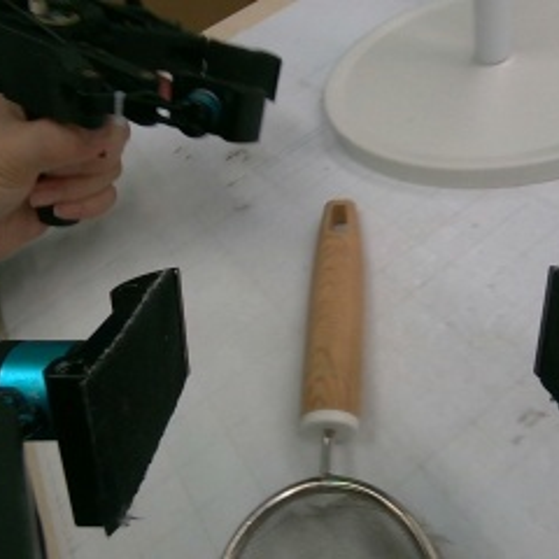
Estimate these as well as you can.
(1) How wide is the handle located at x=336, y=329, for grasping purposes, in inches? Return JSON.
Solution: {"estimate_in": 0.8}
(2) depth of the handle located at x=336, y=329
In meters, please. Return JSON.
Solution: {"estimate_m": 0.199}
